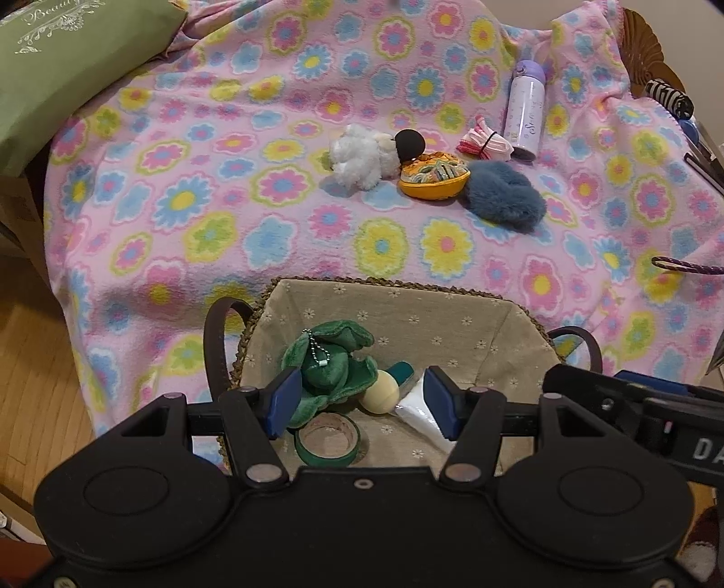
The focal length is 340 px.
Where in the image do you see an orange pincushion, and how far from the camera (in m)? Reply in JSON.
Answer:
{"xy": [435, 177], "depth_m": 0.330}

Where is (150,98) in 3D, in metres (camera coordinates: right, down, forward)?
(-0.319, -0.291, 0.361)

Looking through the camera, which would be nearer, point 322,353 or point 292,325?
point 322,353

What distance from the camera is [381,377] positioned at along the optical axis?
26.6cm

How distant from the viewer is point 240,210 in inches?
12.08

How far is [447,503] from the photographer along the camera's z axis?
5.2cm

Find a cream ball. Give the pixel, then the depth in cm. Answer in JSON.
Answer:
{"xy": [381, 396], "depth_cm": 26.4}

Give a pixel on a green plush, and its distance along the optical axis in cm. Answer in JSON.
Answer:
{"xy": [335, 362], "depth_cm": 23.5}

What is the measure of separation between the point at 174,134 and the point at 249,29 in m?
0.237

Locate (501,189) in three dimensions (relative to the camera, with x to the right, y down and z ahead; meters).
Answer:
(0.149, -0.116, 0.337)

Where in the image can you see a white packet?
(421, 419)

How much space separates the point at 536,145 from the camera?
1.541ft

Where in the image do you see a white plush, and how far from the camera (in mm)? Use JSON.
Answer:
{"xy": [358, 156], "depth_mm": 331}

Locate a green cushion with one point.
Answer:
(68,68)

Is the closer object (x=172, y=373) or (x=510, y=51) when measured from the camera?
(x=172, y=373)

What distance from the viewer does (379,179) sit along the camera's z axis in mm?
377

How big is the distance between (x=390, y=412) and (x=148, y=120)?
19.49 inches

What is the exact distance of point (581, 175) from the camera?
1.419ft

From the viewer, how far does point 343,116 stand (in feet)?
1.576

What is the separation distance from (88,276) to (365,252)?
275 millimetres

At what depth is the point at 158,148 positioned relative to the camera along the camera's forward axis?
345 millimetres

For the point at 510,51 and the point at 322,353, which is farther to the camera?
the point at 510,51

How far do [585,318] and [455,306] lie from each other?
0.154 metres
